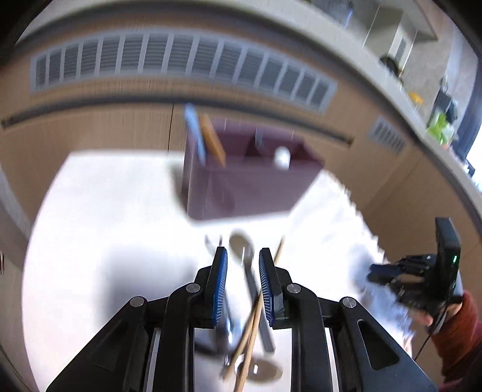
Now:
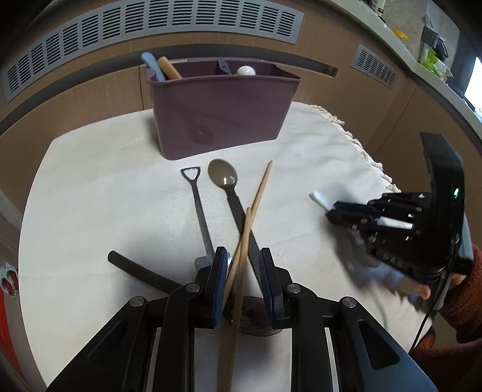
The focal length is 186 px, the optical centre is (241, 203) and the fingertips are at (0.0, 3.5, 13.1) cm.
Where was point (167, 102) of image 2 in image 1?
[202, 173]
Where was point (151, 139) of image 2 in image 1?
[175, 192]
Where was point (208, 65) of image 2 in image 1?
[246, 134]
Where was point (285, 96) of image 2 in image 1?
[310, 180]
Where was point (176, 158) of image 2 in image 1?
[199, 219]
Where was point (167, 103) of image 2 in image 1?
[202, 173]
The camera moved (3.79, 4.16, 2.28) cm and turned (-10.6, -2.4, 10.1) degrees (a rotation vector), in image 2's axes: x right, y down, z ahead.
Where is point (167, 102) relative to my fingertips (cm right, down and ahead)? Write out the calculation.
Match in image 1: (202, 173)
Lens distortion: too large to triangulate
Depth ≈ 15.1 cm
Right of the camera ≈ -7.2 cm
Down from the camera ≈ -9.9 cm
Offset = (right, down, depth) − fingertips = (-7.2, -9.9, 15.1) − (0.0, 3.5, 13.1) = (-7.2, -13.4, 2.0) cm
Between the fingers? no
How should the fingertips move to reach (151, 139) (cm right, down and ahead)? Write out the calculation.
Match in image 1: (175, 192)
Lens distortion: too large to triangulate
Depth ≈ 23.4 cm
Right of the camera ≈ -13.1 cm
Down from the camera ≈ -9.3 cm
Offset = (right, down, depth) − fingertips = (-13.1, -9.3, 23.4) − (0.0, 3.5, 13.1) = (-13.1, -12.8, 10.3) cm
Between the fingers? no
